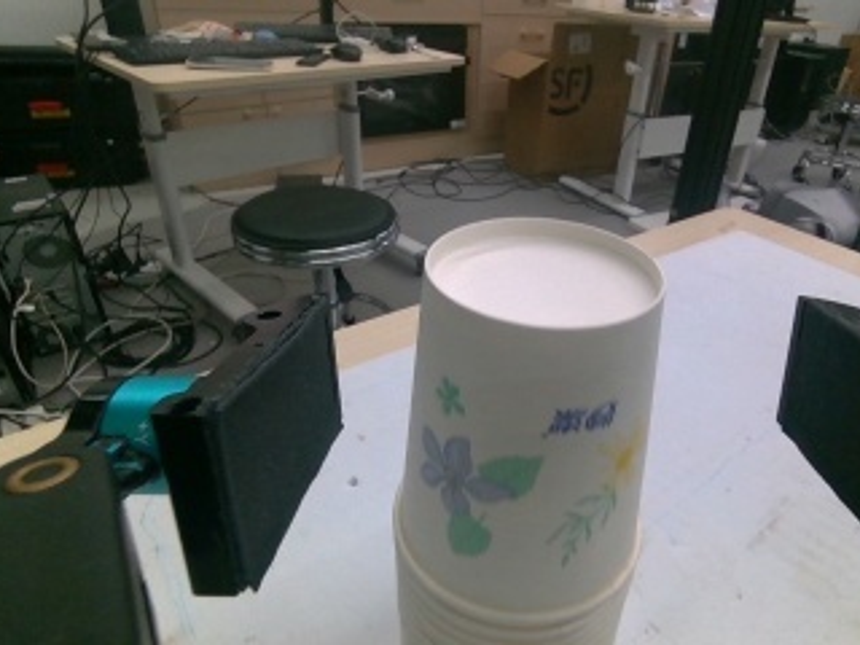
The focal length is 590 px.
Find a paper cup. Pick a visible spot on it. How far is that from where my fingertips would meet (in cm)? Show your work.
Where the fingertips would meet: at (557, 360), depth ≈ 11.4 cm
Paper cup: at (541, 294), depth ≈ 12.4 cm
Ahead = object depth - fingertip depth = 12.4 - 11.4 = 1.0 cm
Right of the fingertips ≈ -0.3 cm
Down from the fingertips ≈ -1.3 cm
Total distance = √(ahead² + right² + down²) = √(1.0² + (-0.3)² + (-1.3)²) = 1.7 cm
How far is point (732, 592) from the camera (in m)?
0.269
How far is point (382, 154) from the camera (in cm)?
266.5
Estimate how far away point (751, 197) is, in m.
2.498
